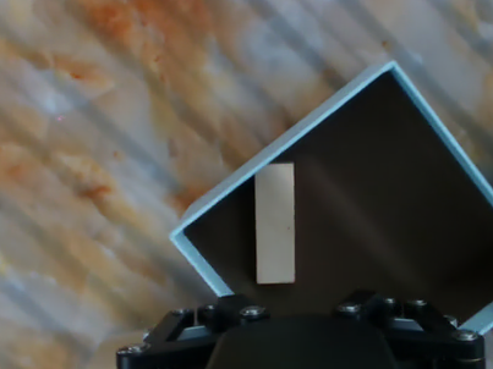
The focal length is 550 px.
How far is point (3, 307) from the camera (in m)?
0.352
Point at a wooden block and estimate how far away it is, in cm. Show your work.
Pixel: (273, 182)
Endpoints: (274, 164), (274, 282)
Size in pixels = 282 - 164 = 118 px
True size ≈ 7.4 cm
Distance = focal length * true size / size in pixels = 550 * 7.4 / 118 = 34.5 cm
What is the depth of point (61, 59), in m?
0.335
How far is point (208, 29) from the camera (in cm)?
33.7
